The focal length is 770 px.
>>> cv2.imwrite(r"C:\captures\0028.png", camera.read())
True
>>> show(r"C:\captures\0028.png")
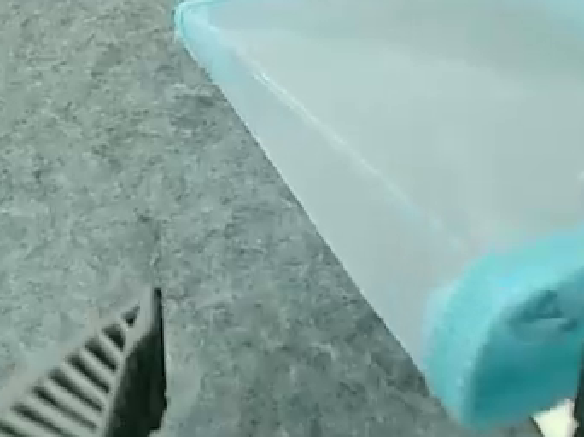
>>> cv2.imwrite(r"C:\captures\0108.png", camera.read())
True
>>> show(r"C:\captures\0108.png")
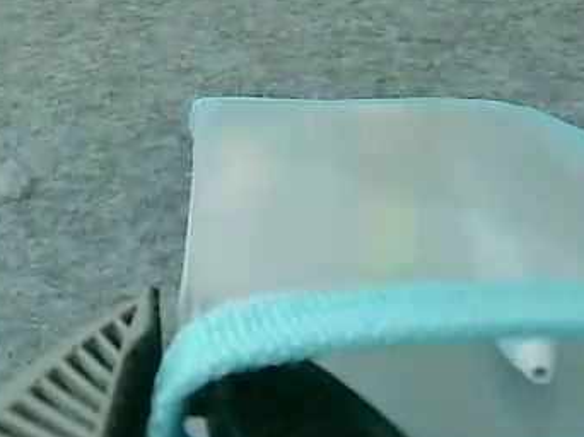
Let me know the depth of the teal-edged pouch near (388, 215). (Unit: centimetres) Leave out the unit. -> 24.9
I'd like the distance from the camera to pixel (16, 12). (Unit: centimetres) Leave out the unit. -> 39.3
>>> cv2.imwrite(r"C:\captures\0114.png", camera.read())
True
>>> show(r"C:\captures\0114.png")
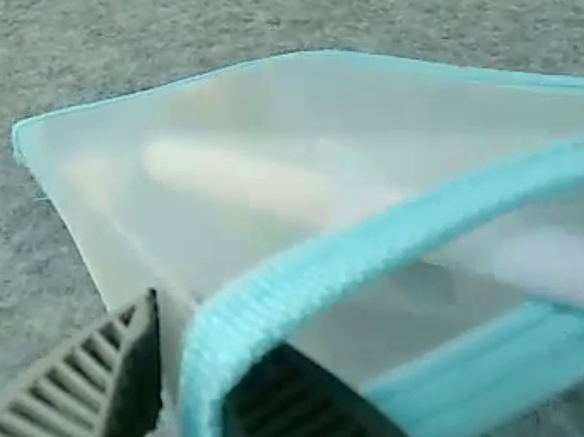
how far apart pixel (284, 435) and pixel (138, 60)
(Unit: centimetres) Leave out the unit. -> 27.1
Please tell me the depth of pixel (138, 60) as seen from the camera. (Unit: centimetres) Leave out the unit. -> 33.7
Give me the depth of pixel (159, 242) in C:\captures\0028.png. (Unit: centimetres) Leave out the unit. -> 26.6
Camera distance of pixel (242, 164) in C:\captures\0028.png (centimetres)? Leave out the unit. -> 28.1
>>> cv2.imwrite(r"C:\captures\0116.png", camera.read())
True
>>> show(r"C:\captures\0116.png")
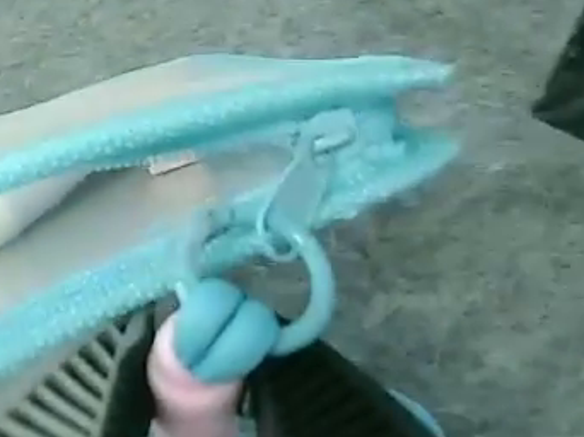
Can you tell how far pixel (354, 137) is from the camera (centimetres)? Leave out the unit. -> 11.9
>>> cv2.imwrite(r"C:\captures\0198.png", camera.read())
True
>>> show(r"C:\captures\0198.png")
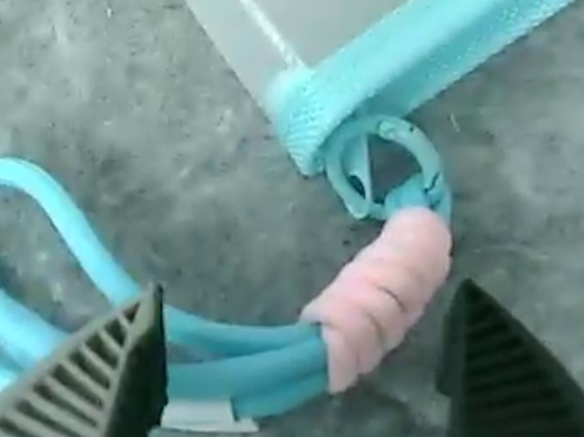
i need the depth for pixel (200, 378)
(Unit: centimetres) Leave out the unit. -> 13.1
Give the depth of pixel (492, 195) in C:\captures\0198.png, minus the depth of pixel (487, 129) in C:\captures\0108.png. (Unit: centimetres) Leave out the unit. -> -12.6
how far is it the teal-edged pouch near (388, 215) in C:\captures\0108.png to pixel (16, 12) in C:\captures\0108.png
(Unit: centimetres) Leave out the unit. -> 25.1
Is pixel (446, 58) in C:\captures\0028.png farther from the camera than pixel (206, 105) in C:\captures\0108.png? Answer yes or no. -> no
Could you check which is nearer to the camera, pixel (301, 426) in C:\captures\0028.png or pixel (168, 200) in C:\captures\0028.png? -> pixel (301, 426) in C:\captures\0028.png
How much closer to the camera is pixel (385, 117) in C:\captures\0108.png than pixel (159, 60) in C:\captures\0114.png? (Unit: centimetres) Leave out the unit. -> 4.6
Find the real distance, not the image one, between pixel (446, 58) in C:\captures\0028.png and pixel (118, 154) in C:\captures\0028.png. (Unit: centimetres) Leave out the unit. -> 12.5
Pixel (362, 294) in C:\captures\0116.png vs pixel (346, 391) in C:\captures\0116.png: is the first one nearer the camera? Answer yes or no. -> no
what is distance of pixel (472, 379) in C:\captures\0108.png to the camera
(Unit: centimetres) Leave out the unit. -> 20.8
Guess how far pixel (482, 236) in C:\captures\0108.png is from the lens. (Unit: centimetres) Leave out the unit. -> 23.9
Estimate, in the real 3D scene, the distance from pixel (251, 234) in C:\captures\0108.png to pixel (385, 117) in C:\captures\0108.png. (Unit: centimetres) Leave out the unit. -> 7.7
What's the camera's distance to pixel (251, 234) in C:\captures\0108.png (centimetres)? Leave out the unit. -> 24.8
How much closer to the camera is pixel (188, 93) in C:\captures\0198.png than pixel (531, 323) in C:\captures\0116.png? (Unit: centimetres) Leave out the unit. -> 5.6
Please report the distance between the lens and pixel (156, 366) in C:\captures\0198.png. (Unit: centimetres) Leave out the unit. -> 11.6
